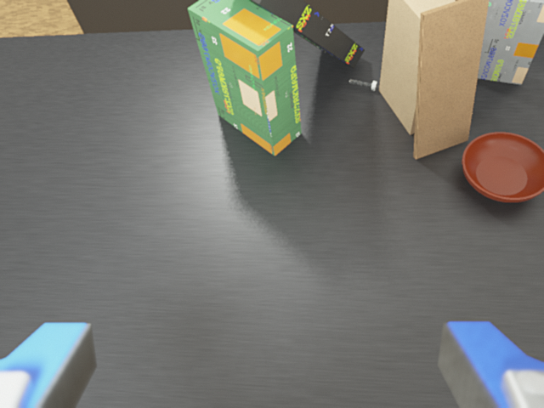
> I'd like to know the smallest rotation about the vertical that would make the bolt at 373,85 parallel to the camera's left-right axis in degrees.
22
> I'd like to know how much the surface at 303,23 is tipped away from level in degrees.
90
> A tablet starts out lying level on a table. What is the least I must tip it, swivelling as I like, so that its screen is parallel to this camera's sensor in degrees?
33
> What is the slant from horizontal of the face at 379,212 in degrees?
0
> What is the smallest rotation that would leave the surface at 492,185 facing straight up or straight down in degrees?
0
